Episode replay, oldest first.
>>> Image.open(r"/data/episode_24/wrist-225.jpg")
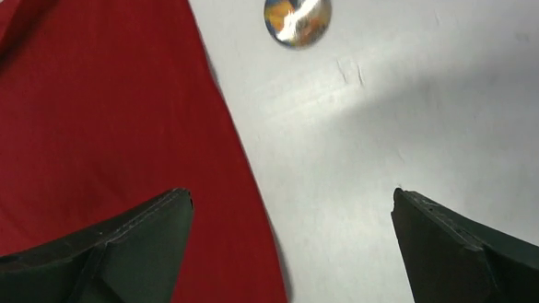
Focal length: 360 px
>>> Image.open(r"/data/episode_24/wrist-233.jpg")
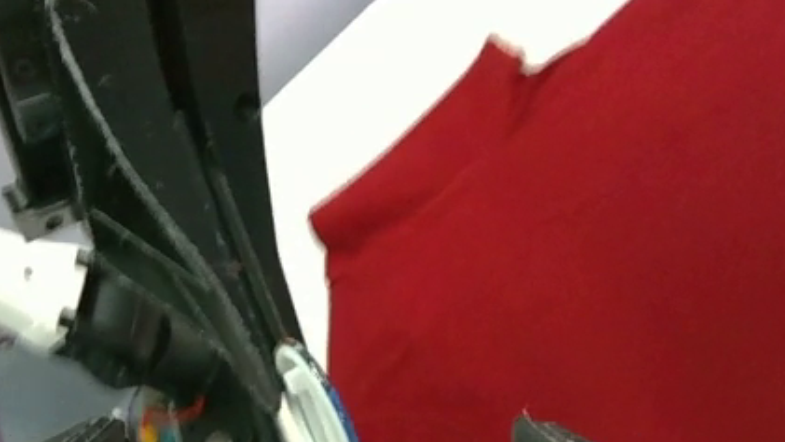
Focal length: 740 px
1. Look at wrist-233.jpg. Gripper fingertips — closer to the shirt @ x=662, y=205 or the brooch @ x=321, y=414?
The brooch.
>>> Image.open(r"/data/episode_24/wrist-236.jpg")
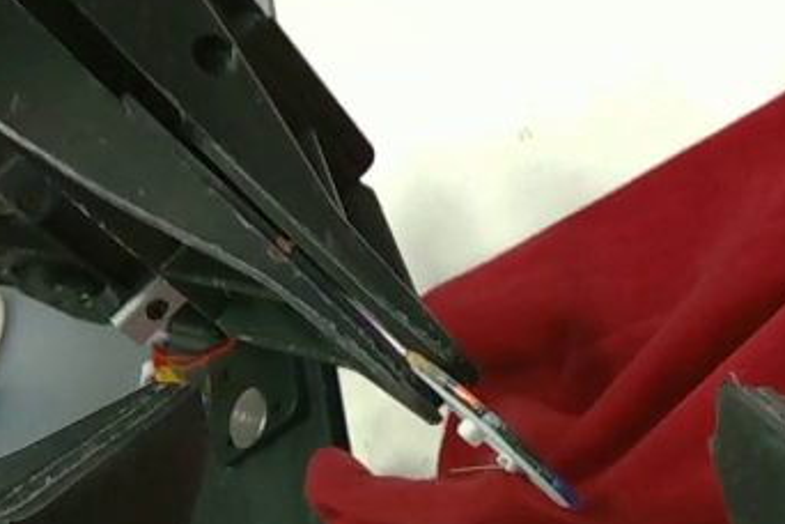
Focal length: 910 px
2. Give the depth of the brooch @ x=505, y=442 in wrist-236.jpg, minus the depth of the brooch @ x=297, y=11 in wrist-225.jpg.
-7 centimeters.
